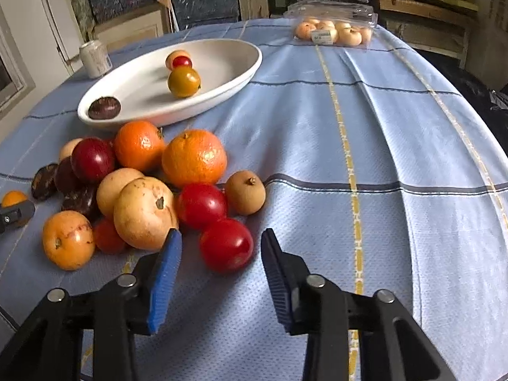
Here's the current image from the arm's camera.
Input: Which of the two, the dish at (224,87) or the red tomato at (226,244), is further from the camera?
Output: dish
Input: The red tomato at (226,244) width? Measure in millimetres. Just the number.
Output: 29
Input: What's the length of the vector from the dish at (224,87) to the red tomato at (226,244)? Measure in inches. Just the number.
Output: 5.9
